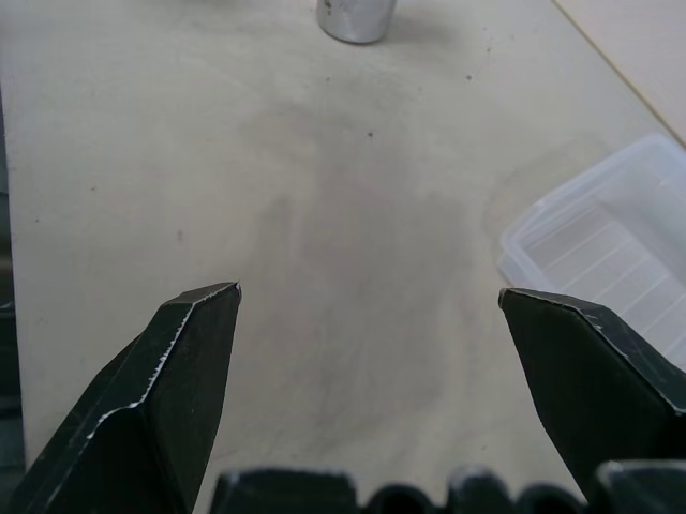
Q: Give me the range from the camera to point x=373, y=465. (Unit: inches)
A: 6.8
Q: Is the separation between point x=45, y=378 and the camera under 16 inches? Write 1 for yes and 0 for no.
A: 1
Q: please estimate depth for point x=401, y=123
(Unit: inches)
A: 10.4
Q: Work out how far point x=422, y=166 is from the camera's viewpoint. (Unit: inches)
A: 9.8
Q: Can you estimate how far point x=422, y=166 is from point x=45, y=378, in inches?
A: 8.4
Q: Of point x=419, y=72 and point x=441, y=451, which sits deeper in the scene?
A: point x=419, y=72
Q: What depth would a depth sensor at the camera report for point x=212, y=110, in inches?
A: 9.9
